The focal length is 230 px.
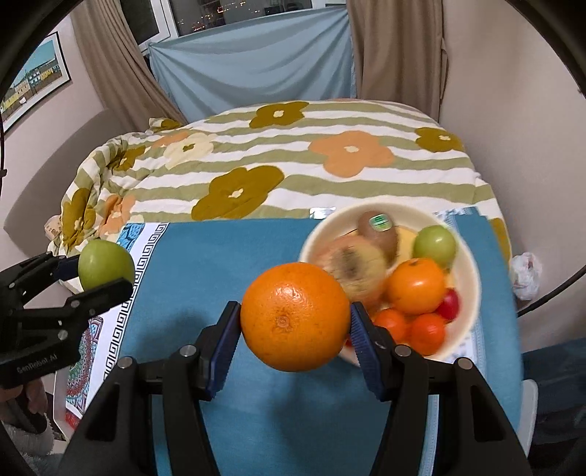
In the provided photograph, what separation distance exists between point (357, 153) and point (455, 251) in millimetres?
586

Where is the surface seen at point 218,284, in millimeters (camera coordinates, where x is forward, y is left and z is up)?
(267, 95, -43)

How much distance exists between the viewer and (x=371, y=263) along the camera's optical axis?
0.18m

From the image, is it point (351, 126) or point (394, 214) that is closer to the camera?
point (394, 214)

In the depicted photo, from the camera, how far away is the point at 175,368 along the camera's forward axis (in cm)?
6.0

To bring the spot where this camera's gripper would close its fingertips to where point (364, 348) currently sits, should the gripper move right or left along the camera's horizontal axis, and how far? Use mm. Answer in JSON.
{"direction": "right", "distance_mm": 28}

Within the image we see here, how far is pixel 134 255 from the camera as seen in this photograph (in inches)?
12.51

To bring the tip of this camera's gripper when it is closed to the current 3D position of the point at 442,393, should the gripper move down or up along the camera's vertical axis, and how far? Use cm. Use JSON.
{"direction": "down", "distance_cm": 1.7}

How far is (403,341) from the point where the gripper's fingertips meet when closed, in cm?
11.6

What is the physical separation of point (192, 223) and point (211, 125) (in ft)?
2.94

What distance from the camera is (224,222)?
0.33 m

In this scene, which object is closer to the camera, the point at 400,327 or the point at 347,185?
the point at 400,327

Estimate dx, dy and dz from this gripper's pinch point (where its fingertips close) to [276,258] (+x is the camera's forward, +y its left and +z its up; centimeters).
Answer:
(14.9, 2.3, 2.7)

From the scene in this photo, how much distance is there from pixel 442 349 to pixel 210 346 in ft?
0.64

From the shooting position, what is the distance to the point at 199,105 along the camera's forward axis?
1224mm

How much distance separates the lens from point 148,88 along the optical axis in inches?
37.94

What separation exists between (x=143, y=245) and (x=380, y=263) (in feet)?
1.21

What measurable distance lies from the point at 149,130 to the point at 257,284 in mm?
1735

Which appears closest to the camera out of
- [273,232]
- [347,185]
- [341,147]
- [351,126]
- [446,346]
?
[446,346]

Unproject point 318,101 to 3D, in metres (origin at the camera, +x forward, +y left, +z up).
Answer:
(0.921, -0.121, 0.725)

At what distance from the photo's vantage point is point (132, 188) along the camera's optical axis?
2.677ft

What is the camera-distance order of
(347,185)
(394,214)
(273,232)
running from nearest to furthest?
(394,214)
(273,232)
(347,185)

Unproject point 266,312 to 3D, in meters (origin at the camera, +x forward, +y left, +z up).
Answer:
(0.099, 0.012, -0.028)

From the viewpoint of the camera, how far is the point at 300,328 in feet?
0.31

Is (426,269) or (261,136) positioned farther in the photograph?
(261,136)

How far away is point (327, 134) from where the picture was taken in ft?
2.51

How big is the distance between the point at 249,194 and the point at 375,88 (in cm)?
103.1
